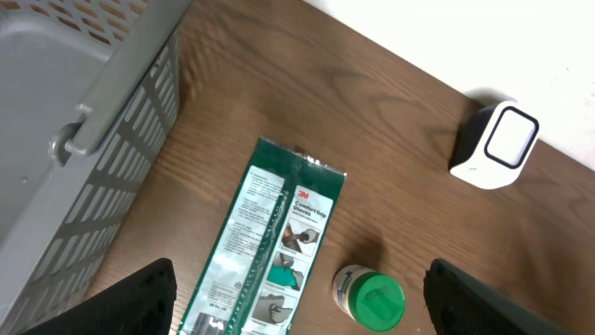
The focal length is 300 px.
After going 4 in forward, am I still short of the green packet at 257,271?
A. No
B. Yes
B. Yes
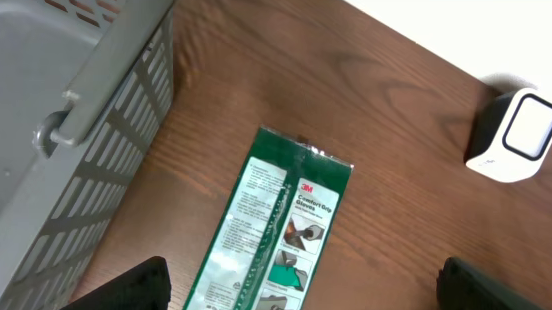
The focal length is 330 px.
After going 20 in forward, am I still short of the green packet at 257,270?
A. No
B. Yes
A. No
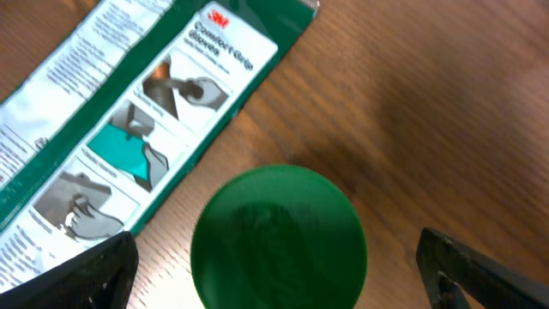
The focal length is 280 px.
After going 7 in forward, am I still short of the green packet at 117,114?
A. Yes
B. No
B. No
